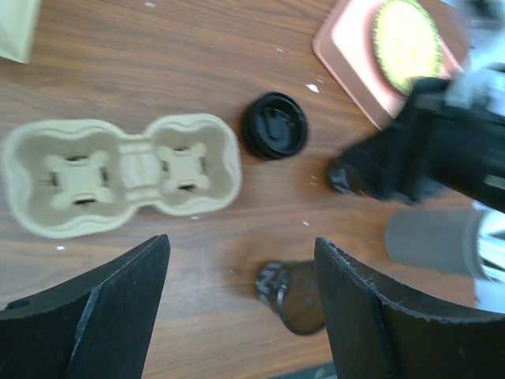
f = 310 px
Q1. Does the grey cup sit sideways between the round black lid and the image's right edge?
1: no 2: yes
A1. 2

Q2. Shove the round black lid away from the tan carrier: does it go left or right in this picture?
1: right 2: left
A2. 1

Q3. A rope from the camera is just long enough to reach the grey cup. Would it reach the tan carrier too?
1: yes 2: no
A3. 1

Q4. If the tan carrier tows the grey cup behind it, which way is the pair heading in the image, right or left?
1: left 2: right
A4. 1

